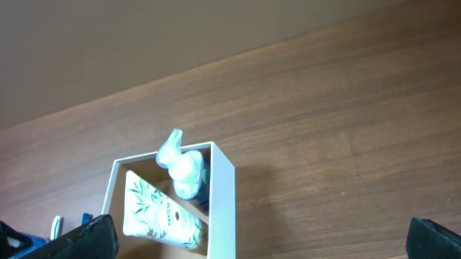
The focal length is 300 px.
- Tell me the along-axis distance from the gripper's tips to the white tube @ (157, 220). Measure in cm. Digits only.
= 21.5
- Does aligning the hand with the white tube @ (157, 220) involve moving right?
= No.
